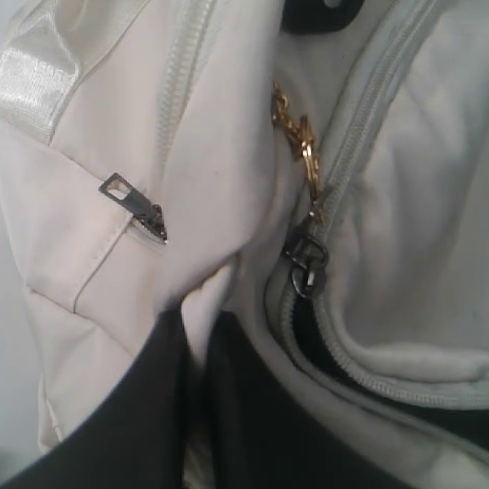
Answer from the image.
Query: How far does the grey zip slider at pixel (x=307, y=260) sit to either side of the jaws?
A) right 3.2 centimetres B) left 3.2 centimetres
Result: A)
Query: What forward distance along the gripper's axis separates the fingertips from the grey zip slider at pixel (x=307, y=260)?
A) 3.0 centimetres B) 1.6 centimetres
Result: A)
